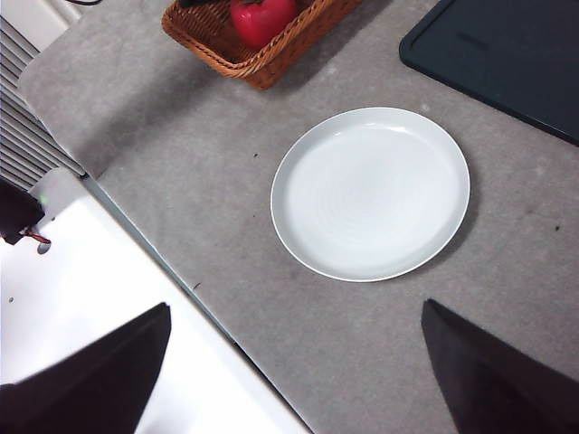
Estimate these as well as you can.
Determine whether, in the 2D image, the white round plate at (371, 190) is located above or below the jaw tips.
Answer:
Above
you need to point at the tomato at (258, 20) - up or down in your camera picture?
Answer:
Up
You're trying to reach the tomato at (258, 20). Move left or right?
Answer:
Left
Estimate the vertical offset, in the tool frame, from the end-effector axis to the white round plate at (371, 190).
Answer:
0.048 m down
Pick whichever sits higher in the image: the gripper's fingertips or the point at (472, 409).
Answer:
The gripper's fingertips
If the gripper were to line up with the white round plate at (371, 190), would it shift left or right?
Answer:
Right
